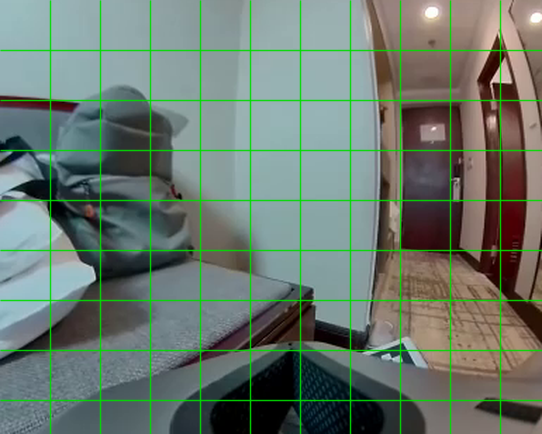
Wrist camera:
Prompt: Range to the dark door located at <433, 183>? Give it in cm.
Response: 236.8

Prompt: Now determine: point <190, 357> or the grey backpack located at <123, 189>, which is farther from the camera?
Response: grey backpack located at <123, 189>

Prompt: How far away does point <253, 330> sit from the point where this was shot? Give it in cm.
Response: 22.7

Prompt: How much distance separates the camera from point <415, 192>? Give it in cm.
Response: 250.2

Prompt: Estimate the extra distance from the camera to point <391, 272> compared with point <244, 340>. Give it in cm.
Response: 147.4

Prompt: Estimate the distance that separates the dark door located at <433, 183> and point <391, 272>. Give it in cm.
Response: 156.7

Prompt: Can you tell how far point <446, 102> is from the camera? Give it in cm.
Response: 213.0

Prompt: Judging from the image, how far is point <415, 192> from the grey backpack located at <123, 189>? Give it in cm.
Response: 309.2

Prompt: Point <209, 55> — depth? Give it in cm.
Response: 84.4

